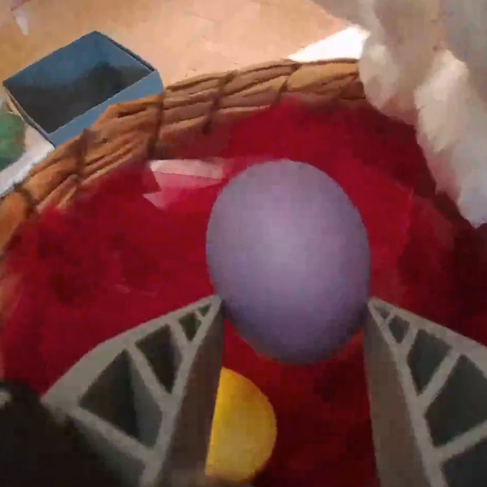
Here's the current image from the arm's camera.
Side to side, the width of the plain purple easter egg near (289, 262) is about 4.1 cm.
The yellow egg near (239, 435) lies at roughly 13.0 cm from the camera.
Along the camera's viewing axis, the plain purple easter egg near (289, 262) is 11.7 cm out.
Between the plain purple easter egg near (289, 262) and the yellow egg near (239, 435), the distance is 5.2 cm.
